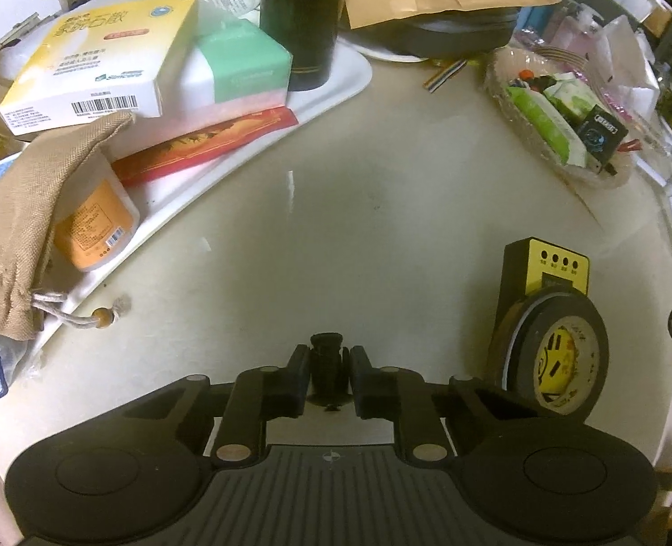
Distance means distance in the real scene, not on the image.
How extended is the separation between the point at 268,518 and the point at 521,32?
2.009 ft

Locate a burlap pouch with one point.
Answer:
(30, 204)

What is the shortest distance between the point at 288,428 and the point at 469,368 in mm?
111

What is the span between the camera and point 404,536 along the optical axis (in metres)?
0.038

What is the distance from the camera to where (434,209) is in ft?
0.742

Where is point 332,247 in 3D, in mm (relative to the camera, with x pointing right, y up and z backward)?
(-2, 16, -203)

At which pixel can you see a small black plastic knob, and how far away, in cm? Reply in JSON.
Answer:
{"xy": [328, 365], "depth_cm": 13.5}

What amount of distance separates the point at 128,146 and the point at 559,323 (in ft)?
0.880

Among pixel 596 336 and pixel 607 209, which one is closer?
pixel 596 336

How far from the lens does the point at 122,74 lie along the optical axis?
12.0 cm

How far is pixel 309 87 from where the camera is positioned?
24.9 cm

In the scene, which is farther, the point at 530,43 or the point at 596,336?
the point at 530,43

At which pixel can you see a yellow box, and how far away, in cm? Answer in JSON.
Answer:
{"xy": [97, 65], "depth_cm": 11.7}

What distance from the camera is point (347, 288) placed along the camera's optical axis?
194mm

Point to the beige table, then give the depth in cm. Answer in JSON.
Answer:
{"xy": [356, 204], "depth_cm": 21.8}

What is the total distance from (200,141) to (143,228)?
7.8 centimetres

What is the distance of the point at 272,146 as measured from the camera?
229 millimetres

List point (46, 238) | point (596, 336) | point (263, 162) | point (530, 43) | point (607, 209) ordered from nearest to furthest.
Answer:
point (46, 238)
point (596, 336)
point (263, 162)
point (607, 209)
point (530, 43)

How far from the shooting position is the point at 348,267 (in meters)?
0.199

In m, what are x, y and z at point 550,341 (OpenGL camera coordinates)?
(0.122, -0.039, -0.158)

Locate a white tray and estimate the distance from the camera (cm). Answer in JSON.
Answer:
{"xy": [334, 92], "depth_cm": 24.4}

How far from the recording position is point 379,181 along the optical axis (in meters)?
0.229
